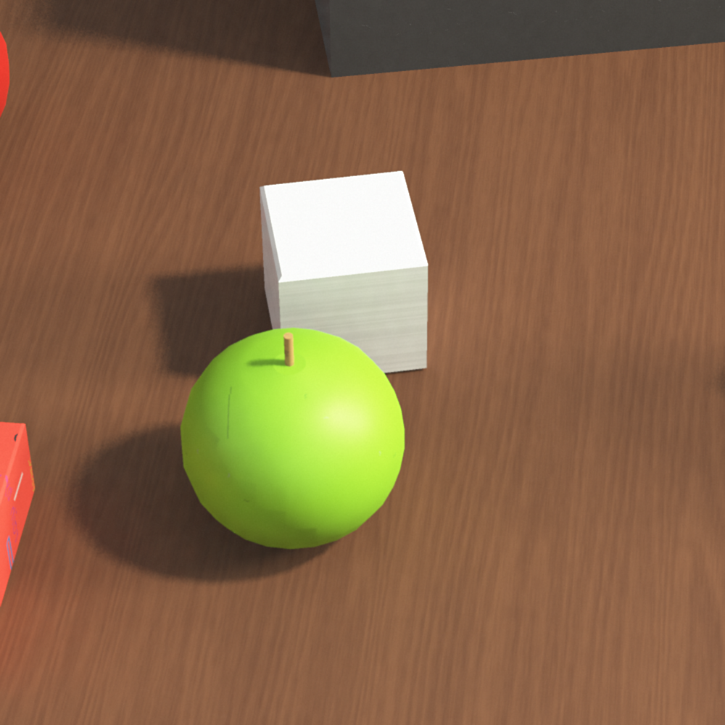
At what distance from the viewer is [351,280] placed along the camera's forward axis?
68.6cm

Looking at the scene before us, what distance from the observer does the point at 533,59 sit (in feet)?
2.719

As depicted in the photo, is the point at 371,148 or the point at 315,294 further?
the point at 371,148

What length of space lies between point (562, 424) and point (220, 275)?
0.405 feet

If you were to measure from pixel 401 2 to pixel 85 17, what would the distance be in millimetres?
121

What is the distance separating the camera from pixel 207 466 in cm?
63.7

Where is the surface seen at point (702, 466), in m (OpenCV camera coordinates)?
(0.098, 0.030, 0.686)

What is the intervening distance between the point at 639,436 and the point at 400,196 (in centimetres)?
10.0

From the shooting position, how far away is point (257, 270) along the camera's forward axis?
75.0 centimetres

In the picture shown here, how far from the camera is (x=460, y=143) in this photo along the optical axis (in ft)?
2.609

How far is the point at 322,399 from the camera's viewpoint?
631 mm

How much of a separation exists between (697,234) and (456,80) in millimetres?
111

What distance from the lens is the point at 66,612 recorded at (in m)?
0.649

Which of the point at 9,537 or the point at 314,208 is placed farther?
the point at 314,208

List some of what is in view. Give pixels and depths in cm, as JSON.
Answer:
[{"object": "cube", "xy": [348, 264], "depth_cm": 68.6}]

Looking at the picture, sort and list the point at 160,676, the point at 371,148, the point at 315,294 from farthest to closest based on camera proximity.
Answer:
1. the point at 371,148
2. the point at 315,294
3. the point at 160,676

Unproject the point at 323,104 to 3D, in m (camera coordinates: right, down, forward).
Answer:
(-0.013, -0.088, 0.812)

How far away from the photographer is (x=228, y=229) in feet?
2.508
